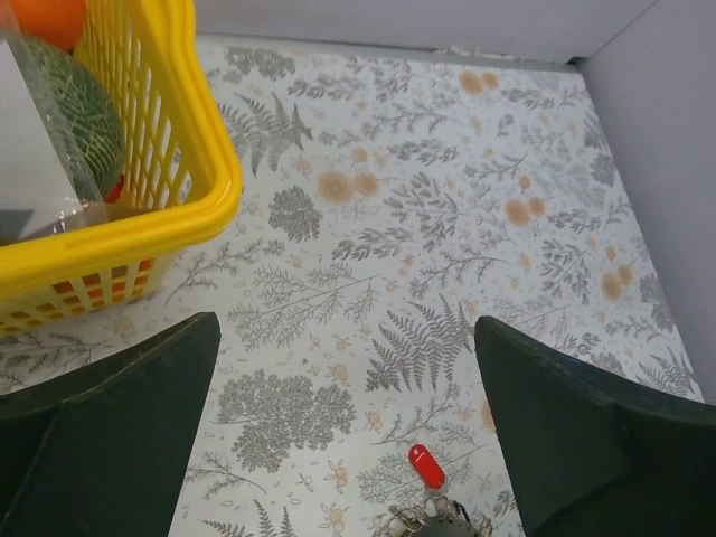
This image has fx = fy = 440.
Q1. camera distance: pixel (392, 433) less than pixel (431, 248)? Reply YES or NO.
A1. YES.

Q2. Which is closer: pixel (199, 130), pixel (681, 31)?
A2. Pixel (199, 130).

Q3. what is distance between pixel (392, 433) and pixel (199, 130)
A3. 35.3 cm.

